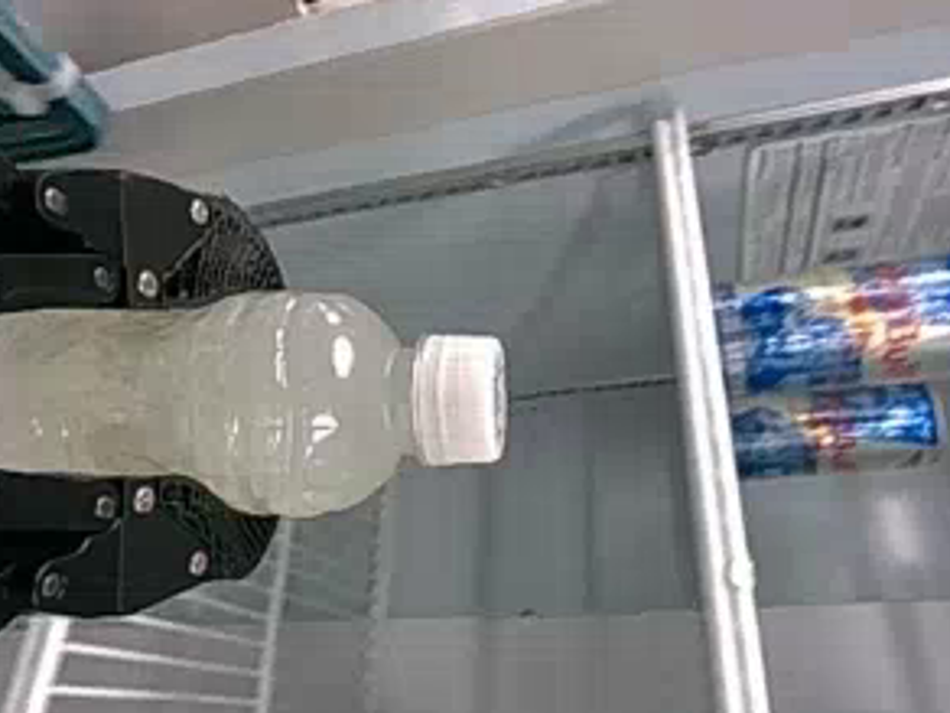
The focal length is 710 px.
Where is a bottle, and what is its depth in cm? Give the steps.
Position in the image: (261, 395)
Opposite edges: (213, 304), (213, 489)
Size in the image = 489 − 304 = 185 px
True size ≈ 3.9 cm
Depth = focal length × true size / size in the image = 710 × 3.9 / 185 = 15.0 cm
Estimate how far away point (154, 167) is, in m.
0.388
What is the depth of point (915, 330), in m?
0.286
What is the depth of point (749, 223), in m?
0.430
